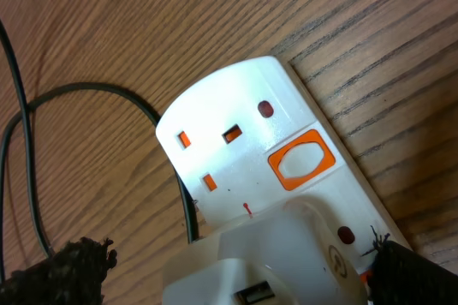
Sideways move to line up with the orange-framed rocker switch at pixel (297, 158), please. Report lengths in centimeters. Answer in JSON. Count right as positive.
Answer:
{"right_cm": 2}
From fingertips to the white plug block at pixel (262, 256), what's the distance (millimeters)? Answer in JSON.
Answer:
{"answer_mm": 17}
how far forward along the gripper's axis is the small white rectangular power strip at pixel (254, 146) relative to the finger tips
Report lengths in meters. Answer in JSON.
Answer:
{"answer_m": 0.03}
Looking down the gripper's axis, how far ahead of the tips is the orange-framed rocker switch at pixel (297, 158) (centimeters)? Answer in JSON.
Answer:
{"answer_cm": 2}
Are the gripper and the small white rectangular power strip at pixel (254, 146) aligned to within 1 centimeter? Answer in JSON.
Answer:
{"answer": false}
